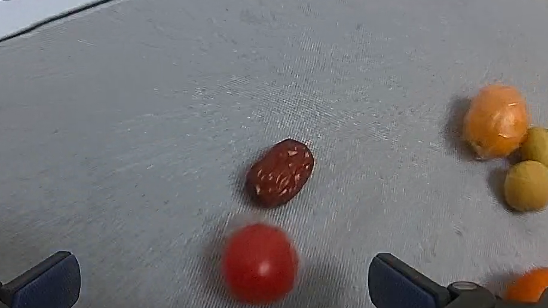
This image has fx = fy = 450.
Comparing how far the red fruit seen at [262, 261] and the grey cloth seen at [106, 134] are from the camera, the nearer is the red fruit.
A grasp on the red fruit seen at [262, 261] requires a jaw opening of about 0.027 m.
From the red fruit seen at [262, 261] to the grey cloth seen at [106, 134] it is 0.095 m.
